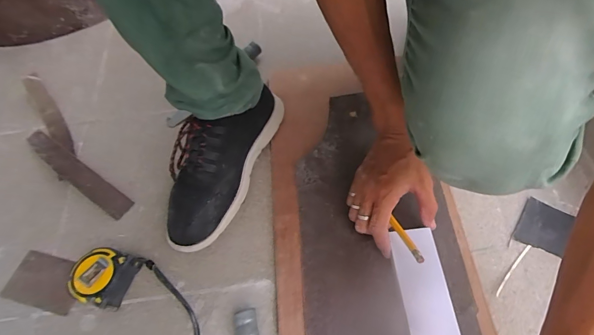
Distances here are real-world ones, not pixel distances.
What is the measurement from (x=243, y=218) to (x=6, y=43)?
61.9 cm

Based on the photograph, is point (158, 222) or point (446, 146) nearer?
point (446, 146)

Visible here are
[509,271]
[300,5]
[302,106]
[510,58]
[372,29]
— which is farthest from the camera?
[300,5]

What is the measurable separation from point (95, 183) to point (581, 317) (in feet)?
1.90

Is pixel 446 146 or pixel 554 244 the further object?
pixel 554 244

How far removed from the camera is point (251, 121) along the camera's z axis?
18.98 inches

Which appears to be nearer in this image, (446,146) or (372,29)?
(446,146)

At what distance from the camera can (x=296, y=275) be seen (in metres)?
0.43

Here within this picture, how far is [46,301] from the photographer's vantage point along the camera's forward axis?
0.46 m

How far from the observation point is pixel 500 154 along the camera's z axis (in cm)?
20.2

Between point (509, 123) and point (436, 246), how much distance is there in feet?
0.81

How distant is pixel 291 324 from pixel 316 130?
0.871 ft

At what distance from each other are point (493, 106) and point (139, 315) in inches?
17.82

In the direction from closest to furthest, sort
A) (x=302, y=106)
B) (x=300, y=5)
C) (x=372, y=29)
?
(x=372, y=29)
(x=302, y=106)
(x=300, y=5)

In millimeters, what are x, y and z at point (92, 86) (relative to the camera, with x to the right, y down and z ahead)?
(-368, -147, 647)

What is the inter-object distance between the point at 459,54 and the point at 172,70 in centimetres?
28.7

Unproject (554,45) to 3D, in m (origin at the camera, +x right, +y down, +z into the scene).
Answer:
(0.149, -0.070, 0.193)

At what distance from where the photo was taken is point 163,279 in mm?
434

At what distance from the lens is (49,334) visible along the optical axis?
441mm

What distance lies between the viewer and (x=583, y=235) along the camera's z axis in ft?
0.80

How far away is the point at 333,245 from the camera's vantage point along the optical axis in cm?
43.9

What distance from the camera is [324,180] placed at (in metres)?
0.48

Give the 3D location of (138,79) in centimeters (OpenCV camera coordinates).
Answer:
(-28.3, -15.9, 63.9)
